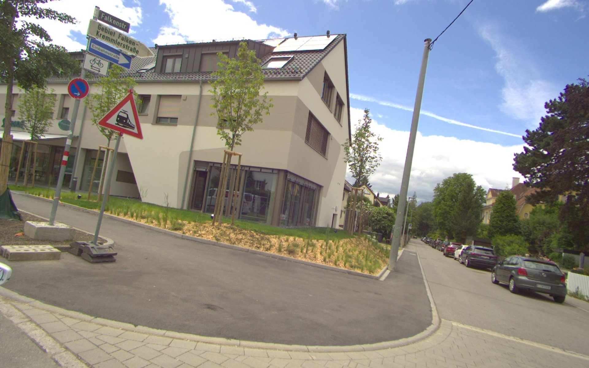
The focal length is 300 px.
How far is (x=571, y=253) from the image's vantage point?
2731cm

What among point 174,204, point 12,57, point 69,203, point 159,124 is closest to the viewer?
point 12,57

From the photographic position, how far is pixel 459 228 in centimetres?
4721

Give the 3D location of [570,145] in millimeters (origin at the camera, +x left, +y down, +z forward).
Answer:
(-20889, -3424, 22996)

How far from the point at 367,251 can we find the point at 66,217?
10.8m

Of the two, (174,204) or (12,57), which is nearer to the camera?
(12,57)

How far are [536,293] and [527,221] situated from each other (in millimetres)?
37433

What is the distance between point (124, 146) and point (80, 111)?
4983 millimetres

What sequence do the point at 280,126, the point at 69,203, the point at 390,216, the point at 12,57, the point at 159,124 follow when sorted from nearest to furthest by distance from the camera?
the point at 12,57 < the point at 69,203 < the point at 280,126 < the point at 159,124 < the point at 390,216

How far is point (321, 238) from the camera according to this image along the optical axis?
1110 cm

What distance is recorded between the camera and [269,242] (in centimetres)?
951

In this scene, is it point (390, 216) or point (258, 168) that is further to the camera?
point (390, 216)

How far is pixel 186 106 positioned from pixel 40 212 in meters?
9.52

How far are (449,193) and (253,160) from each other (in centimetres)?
6257

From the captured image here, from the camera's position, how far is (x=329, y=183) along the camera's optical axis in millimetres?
21488

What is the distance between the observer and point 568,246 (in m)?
31.5

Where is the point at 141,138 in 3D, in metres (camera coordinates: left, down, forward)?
(2.89, -0.97, 5.67)

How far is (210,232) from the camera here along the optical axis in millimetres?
9191

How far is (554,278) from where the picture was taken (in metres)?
11.2

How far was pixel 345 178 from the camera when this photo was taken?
26.0 m

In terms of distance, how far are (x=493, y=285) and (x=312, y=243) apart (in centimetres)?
929

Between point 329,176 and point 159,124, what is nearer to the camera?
point 159,124

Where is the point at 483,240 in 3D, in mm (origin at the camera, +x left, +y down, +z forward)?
(-25451, 6351, 41181)
